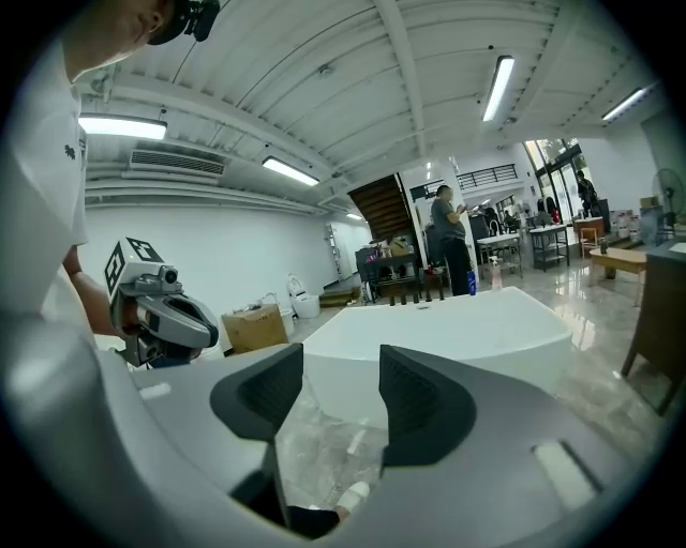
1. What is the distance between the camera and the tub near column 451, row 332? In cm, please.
roughly 72.9 cm
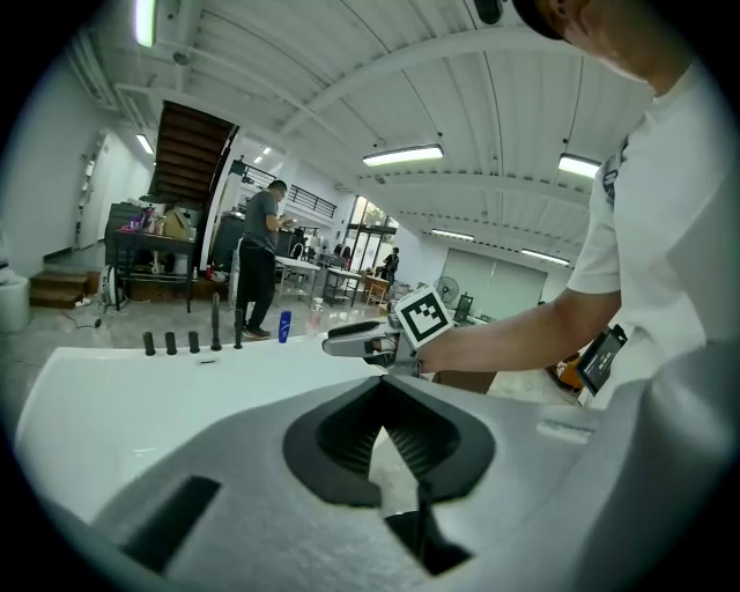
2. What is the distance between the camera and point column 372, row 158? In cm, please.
roughly 215.6 cm
